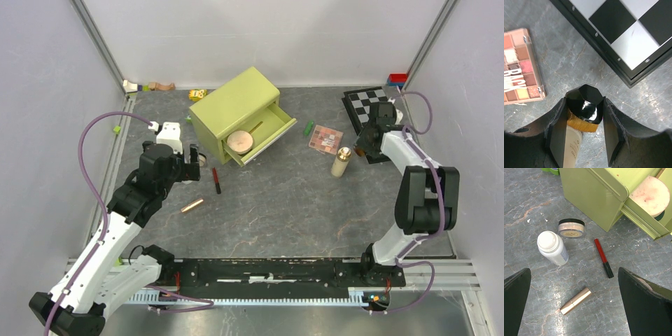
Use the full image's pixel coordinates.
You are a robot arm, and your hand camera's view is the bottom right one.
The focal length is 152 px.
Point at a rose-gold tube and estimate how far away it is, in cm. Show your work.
Position in the image: (575, 301)
Edge pixels: (561, 312), (589, 289)
Size in the image = sqrt((589 - 561)^2 + (312 - 289)^2) = 36 px
Real size: about 7.9 cm
Distance from the camera = focal length * real size / size in the image = 152 * 7.9 / 36 = 33.4 cm
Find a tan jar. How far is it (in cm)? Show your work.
Position in the image: (572, 228)
Edge pixels: (557, 228), (584, 228)
Size in the image = 584 - 557 = 27 px
Real size: about 6.0 cm
Distance from the camera = focal length * real size / size in the image = 152 * 6.0 / 27 = 33.8 cm
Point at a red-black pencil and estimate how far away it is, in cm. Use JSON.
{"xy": [603, 258], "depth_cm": 36.0}
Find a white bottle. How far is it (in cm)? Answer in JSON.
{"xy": [553, 247], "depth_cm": 23.5}
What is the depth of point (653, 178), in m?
0.30
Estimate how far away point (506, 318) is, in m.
0.10
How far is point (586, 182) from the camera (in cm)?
26.9
